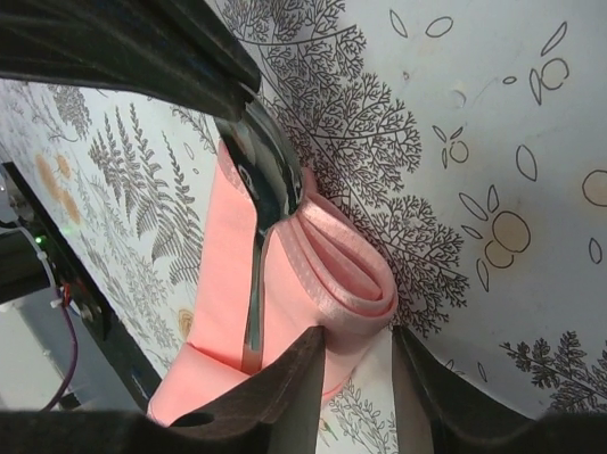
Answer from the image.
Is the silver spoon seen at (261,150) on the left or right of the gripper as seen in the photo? Pretty sure it's left.
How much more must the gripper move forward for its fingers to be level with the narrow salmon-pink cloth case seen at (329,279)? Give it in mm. 8 millimeters from the fingertips.
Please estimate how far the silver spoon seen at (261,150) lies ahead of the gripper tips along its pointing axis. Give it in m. 0.027 meters.
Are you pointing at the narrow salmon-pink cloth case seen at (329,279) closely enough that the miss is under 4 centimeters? Yes
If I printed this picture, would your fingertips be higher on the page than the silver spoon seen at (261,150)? No.
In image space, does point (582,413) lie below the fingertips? Yes.
